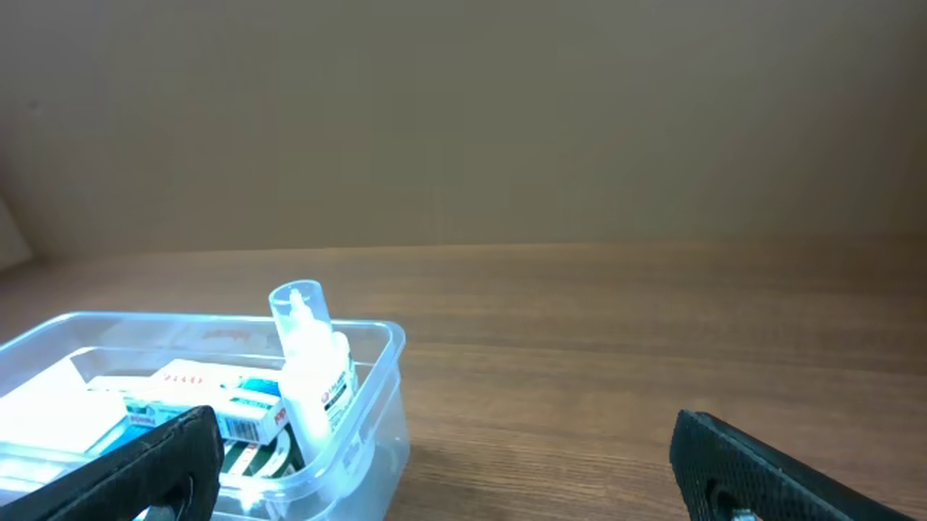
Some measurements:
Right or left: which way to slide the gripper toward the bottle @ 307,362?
Left
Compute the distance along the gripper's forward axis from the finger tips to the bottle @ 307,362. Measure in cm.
15.0 centimeters
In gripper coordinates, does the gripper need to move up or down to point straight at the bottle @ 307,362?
Down
